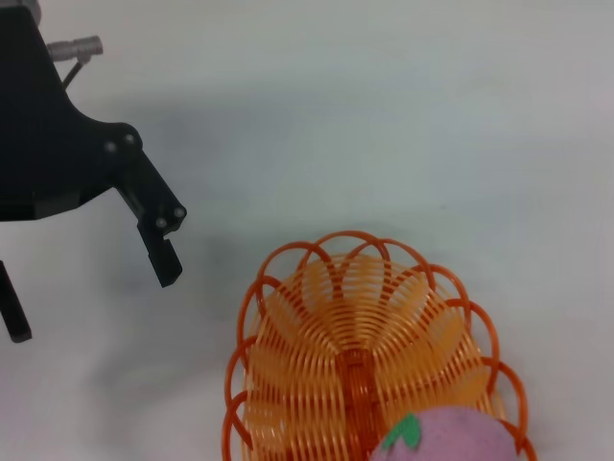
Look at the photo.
the spot at (307, 223) to the spot at (296, 43) straight line (mm) = 190
range to the spot at (413, 282) (mm) = 300
camera-nearest of the spot at (497, 233) and the spot at (477, 376) = spot at (477, 376)
range to the spot at (173, 83) (mm) = 458
